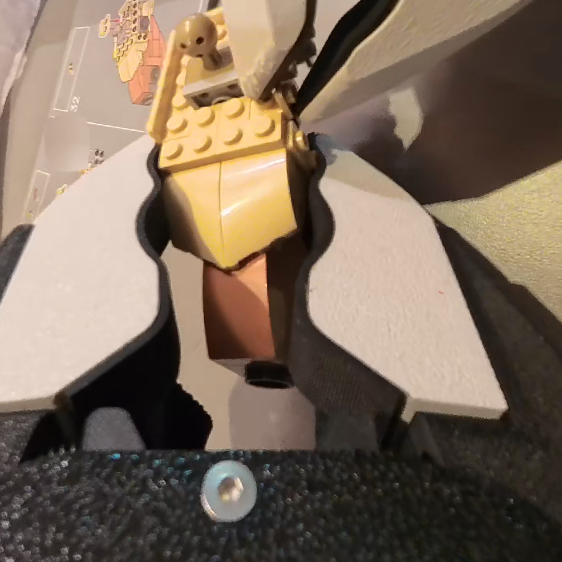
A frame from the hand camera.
Question: Guess how far the tan lego model @ (225, 187) is from the lens. Use centimeters. Return JSON.
Answer: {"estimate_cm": 10.0}

Question: Work out how much farther the spot at (60, 53) lies from the camera than the spot at (97, 350) does. Use centimeters. Return JSON.
Answer: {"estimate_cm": 20.1}

Question: How far off is the spot at (307, 404) from whoever took this picture, in centimeters? Return JSON.
Answer: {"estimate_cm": 17.0}

Question: Has the spot at (290, 205) got more than 20 cm of space between it and the camera? Return JSON.
Answer: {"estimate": false}

Question: Are the camera and the spot at (385, 128) separated by more than 8 cm? Return JSON.
Answer: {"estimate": true}

Question: Report the depth difference of the spot at (56, 60) with respect to the spot at (332, 45). Use centimeters. Return JSON.
Answer: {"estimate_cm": 18.4}

